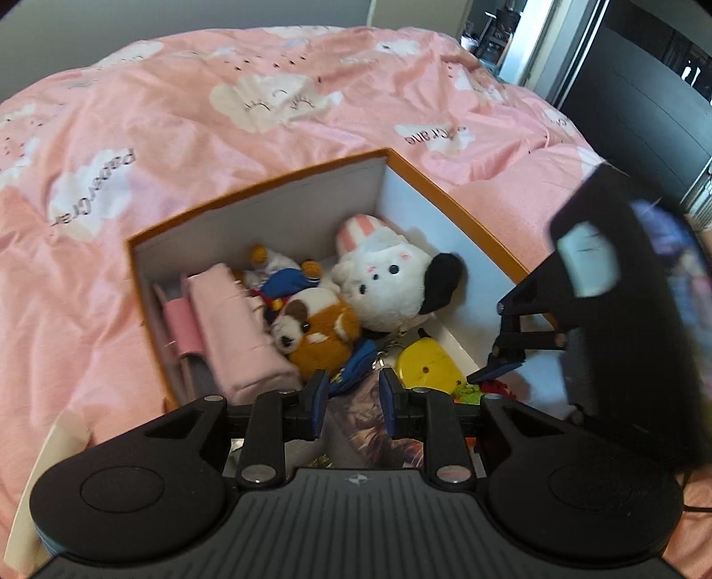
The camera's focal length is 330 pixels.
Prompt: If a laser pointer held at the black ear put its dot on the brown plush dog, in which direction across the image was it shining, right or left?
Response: left

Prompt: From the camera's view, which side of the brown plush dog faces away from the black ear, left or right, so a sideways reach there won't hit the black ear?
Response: left

